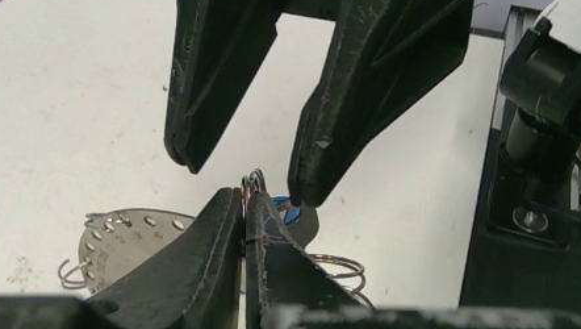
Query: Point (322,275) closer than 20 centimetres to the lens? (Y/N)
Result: Y
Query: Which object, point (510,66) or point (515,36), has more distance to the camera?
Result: point (515,36)
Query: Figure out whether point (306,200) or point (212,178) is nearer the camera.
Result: point (306,200)
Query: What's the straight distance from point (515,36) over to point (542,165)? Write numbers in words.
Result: twenty-eight centimetres
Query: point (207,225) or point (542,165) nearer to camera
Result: point (207,225)
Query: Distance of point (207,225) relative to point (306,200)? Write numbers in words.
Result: four centimetres
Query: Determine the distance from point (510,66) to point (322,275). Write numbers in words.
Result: forty-six centimetres
